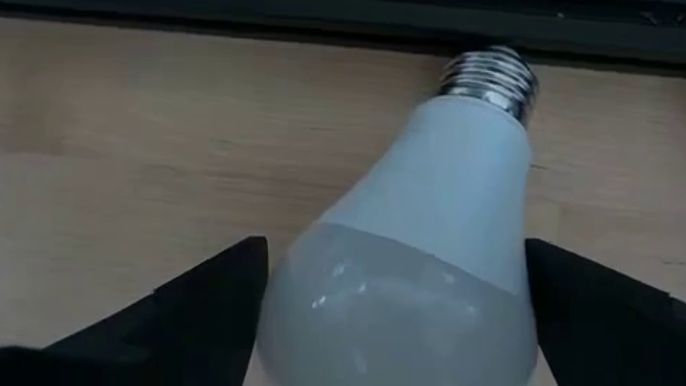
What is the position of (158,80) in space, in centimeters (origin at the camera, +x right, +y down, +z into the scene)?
(-6.4, -3.9, 16.0)

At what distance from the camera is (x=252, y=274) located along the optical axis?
0.09 metres

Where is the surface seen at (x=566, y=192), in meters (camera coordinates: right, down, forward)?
(0.072, 0.000, 0.149)

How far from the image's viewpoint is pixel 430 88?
0.15 m

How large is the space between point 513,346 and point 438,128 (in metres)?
0.06

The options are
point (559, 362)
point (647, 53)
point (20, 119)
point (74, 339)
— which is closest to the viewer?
point (74, 339)

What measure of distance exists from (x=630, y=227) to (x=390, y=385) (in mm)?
100

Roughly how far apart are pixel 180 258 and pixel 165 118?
1.90 inches

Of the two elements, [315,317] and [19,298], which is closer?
[315,317]

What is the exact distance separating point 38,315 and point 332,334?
0.11 metres

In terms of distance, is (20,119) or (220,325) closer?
(220,325)

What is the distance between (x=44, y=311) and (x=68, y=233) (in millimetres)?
26

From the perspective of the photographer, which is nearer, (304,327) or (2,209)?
(304,327)

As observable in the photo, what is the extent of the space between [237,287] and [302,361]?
0.080 feet

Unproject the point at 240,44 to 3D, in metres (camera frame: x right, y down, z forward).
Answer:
(-0.035, -0.051, 0.157)

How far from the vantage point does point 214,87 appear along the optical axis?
15.9cm

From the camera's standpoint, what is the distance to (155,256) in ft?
0.51

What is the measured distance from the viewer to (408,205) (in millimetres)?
108

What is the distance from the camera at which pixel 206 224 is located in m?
0.16

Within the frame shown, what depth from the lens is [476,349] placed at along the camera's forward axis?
0.318 feet

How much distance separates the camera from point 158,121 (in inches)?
6.29

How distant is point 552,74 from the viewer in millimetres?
152

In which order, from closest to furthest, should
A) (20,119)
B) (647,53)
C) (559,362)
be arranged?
(559,362) → (647,53) → (20,119)
